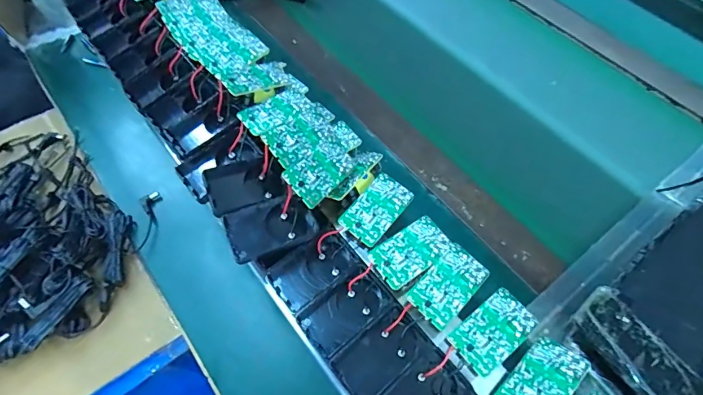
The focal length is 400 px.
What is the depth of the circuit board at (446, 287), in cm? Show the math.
Opposite edges: (474, 257), (421, 314)
Physical size: about 6.1 cm
Size in the image = sqrt((474 - 421)^2 + (314 - 257)^2) = 78 px
Distance from the camera = focal length * physical size / size in the image = 400 * 6.1 / 78 = 31.3 cm
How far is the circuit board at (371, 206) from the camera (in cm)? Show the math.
Opposite edges: (398, 182), (353, 235)
Physical size: about 6.0 cm
Size in the image = sqrt((398 - 353)^2 + (235 - 182)^2) = 70 px
Distance from the camera = focal length * physical size / size in the image = 400 * 6.0 / 70 = 34.3 cm
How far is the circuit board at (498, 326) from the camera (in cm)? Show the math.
Opposite edges: (463, 359), (522, 305)
Physical size: about 6.0 cm
Size in the image = sqrt((522 - 463)^2 + (359 - 305)^2) = 80 px
Distance from the camera = focal length * physical size / size in the image = 400 * 6.0 / 80 = 30.0 cm
